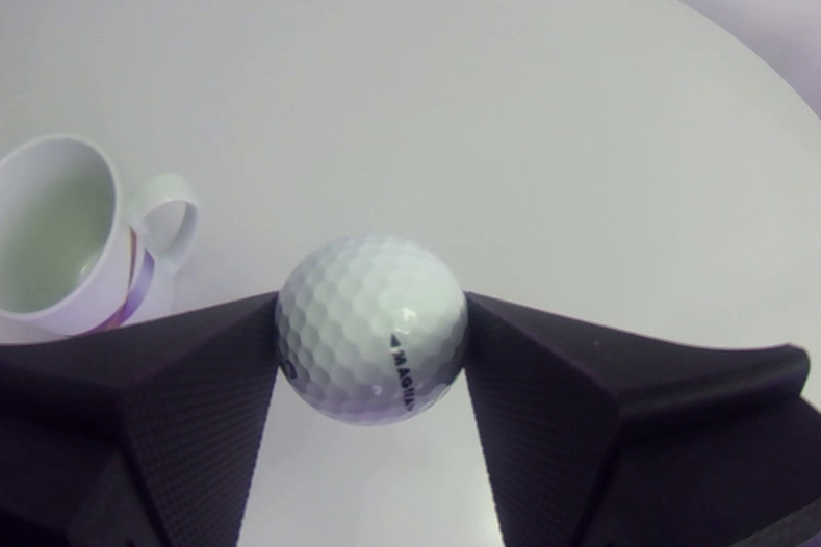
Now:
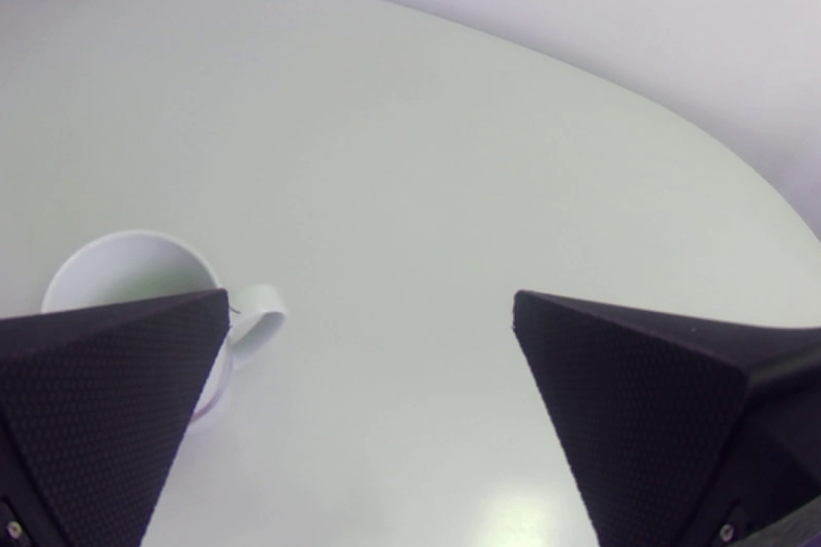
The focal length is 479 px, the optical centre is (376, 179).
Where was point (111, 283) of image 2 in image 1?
[42, 193]
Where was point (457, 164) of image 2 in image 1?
[423, 51]
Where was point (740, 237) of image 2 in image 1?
[750, 130]
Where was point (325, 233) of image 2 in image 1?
[278, 130]
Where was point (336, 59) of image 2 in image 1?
out of view
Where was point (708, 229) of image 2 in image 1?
[713, 118]
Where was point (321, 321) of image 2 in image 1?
[271, 221]
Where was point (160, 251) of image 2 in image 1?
[79, 153]
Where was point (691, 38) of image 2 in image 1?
out of view
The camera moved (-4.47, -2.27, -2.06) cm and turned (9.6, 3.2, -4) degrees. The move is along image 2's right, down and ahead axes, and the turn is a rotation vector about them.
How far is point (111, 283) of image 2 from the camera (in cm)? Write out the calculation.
Same point in image 1: (42, 193)
Lens distortion: too large to triangulate
Depth by eye ≈ 19.0 cm
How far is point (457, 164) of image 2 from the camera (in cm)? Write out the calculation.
Same point in image 1: (423, 51)
Lens distortion: small
Without the rotation = (423, 51) rotated by (-9.6, -3.2, 4) degrees = (401, 137)
Disparity in x = 401 − 457 = -56 px
Pixels from centre = 401 − 376 = 25 px
Depth = (focal length × move right − pixels from centre × move ahead) / disparity = (479 × (-4.47) − 25 × (-2.06)) / (-56) = (-2141.13 − (-51.5)) / (-56) = -2089.63 / (-56) = 37.3 cm
